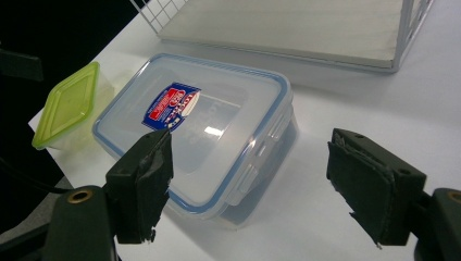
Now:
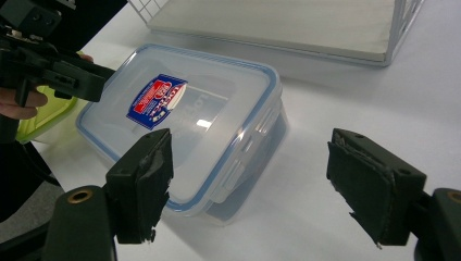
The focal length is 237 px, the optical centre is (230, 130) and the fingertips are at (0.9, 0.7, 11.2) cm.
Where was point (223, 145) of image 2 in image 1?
[237, 150]
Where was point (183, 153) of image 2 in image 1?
[198, 159]
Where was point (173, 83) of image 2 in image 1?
[187, 90]
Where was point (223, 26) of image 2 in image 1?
[232, 36]
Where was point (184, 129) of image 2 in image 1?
[198, 135]
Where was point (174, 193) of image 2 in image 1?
[190, 195]
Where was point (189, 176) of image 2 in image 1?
[205, 180]
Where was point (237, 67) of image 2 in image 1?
[248, 75]
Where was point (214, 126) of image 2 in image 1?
[228, 132]
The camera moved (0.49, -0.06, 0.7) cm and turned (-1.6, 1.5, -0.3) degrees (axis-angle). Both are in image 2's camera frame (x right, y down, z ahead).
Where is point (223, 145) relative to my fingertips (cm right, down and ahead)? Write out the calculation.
Same point in image 1: (237, 150)
Lens distortion: small
Corrected for the turn = (237, 150) rotated by (1.6, -1.5, 0.3) degrees = (231, 143)
Disparity in x = 231 - 223 = 8 px, too small to triangulate
Depth ≈ 15.4 cm
Right of the camera = (x - centre x) * depth / focal length = (223 - 230) * 15.4 / 237 = -0.5 cm
Down from the camera = (y - centre y) * depth / focal length = (145 - 130) * 15.4 / 237 = 1.0 cm
From the fingertips = (right, down, depth) - fingertips = (-0.5, 1.0, 15.4) - (0.9, 0.7, 11.2) = (-1.4, 0.3, 4.2) cm
Between the fingers? no
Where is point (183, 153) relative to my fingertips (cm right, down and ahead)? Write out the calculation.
Same point in image 1: (198, 159)
Lens distortion: small
Corrected for the turn = (198, 159) rotated by (1.6, -1.5, 0.3) degrees = (192, 152)
Disparity in x = 192 - 183 = 9 px, too small to triangulate
Depth ≈ 16.3 cm
Right of the camera = (x - centre x) * depth / focal length = (183 - 230) * 16.3 / 237 = -3.2 cm
Down from the camera = (y - centre y) * depth / focal length = (153 - 130) * 16.3 / 237 = 1.6 cm
From the fingertips = (right, down, depth) - fingertips = (-3.2, 1.6, 16.3) - (0.9, 0.7, 11.2) = (-4.1, 0.9, 5.1) cm
Between the fingers? no
